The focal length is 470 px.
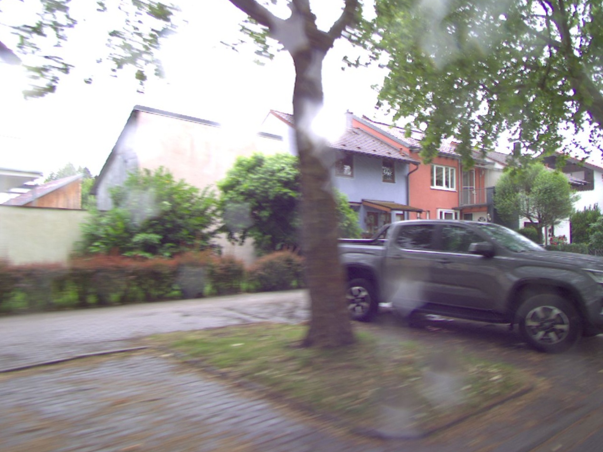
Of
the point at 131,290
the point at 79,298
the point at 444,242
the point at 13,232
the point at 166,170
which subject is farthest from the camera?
the point at 166,170

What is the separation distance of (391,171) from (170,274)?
19691mm

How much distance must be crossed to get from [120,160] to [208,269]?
31.2 feet

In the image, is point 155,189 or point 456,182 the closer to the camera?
point 155,189

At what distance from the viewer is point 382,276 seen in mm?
8294

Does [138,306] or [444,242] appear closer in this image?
[444,242]

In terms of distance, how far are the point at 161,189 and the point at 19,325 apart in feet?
27.8

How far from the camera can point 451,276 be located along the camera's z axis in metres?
7.34

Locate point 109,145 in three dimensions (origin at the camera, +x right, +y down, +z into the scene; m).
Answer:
(-7.66, -3.09, 18.90)

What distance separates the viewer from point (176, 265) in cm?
1111

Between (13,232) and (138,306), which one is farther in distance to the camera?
(13,232)

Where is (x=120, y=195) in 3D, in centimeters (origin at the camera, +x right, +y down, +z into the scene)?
(-633, -101, 1649)

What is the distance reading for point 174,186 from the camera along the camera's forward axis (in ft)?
50.4

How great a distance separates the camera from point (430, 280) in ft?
25.1

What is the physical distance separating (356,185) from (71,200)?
22596 mm

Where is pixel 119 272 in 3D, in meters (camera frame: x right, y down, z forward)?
(-4.02, 0.98, 10.38)

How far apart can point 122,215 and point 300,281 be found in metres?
7.39

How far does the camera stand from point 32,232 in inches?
587

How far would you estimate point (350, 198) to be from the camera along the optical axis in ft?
80.0

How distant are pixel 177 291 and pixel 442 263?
6711mm

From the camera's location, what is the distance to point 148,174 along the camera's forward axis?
17692 millimetres

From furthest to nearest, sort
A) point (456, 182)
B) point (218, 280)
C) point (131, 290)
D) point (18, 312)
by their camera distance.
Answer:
point (456, 182)
point (218, 280)
point (131, 290)
point (18, 312)

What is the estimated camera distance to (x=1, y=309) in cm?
904
